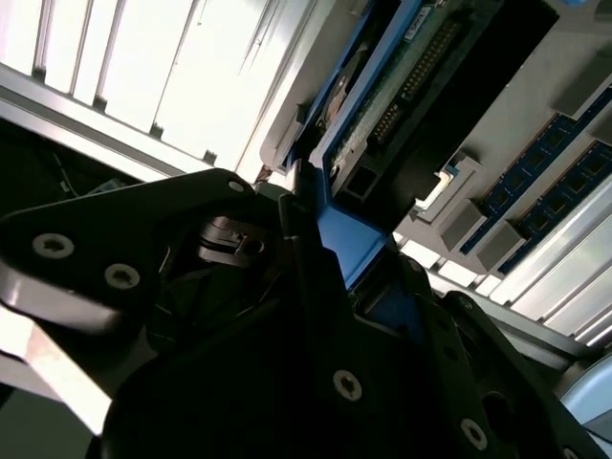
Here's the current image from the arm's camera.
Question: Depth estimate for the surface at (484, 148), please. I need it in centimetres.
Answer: 25.1 cm.

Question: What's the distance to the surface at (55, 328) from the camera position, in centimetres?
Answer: 6.4 cm.

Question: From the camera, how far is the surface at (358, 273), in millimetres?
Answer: 137 mm.

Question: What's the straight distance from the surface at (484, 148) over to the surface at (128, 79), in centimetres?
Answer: 23.9 cm.

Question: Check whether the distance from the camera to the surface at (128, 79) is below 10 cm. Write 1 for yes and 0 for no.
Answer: 0

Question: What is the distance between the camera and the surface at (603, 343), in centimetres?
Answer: 35.3 cm.

